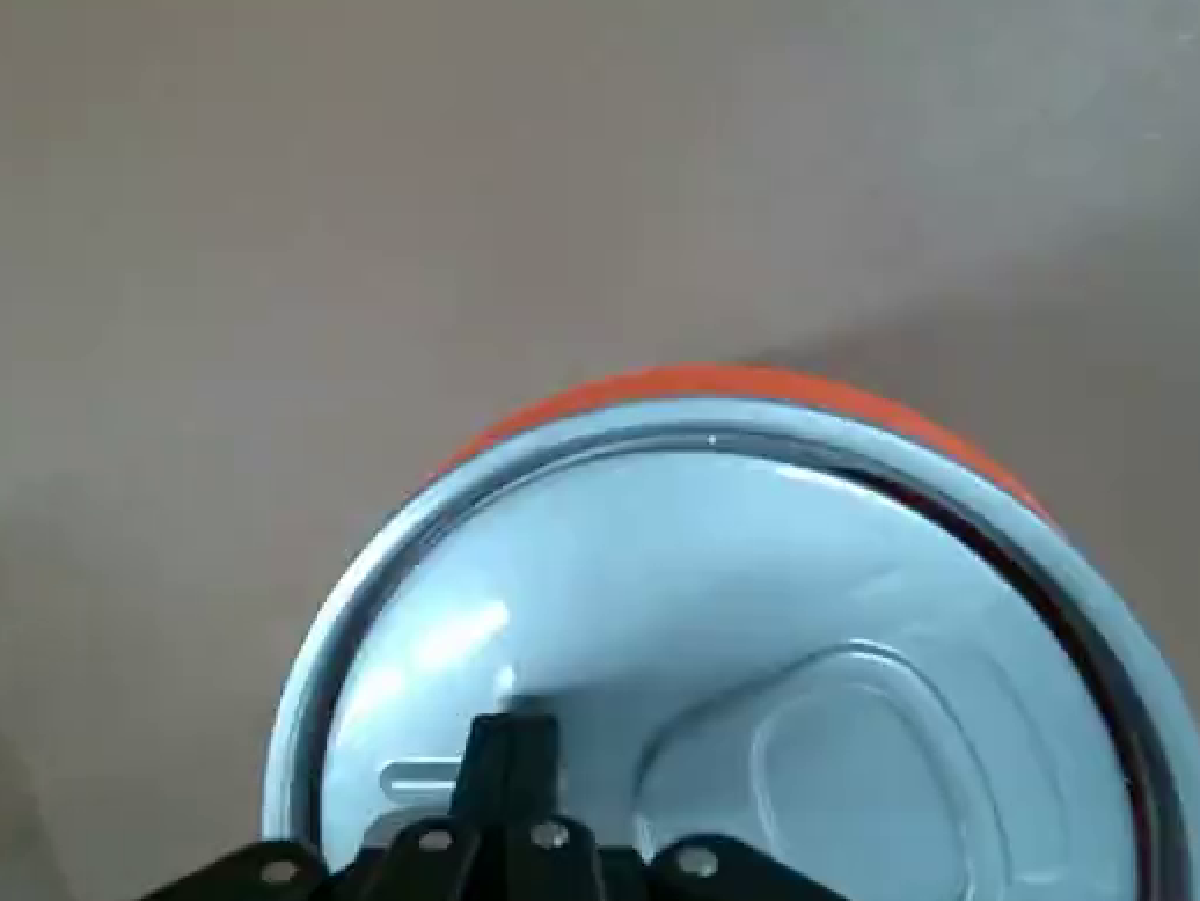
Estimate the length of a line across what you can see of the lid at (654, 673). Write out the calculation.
Actual size: about 12.5 cm
Edge pixels: (366, 622), (1116, 757)
Size in pixels = sqrt((1116 - 366)^2 + (757 - 622)^2) = 762 px
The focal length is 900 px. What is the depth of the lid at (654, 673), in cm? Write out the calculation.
Distance = focal length * actual size / size in pixels = 900 * 12.5 / 762 = 14.8 cm
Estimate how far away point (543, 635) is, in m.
0.156
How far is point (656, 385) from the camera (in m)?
0.150
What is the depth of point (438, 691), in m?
0.160
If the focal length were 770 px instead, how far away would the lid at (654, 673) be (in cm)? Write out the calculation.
Distance = focal length * actual size / size in pixels = 770 * 12.5 / 762 = 12.6 cm
